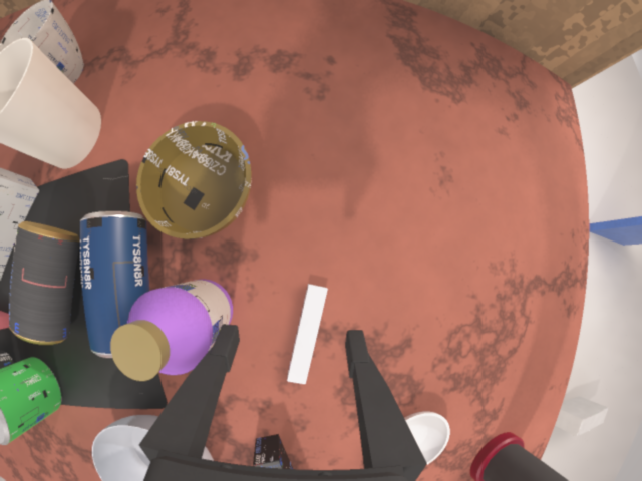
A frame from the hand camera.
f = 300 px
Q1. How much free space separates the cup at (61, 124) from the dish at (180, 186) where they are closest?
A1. About 9.8cm.

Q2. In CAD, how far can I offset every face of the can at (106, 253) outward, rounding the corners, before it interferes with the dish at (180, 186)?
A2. About 0.5cm.

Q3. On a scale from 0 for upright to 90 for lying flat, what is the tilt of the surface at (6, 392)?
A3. About 0°.

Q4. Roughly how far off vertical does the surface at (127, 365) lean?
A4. About 90°.

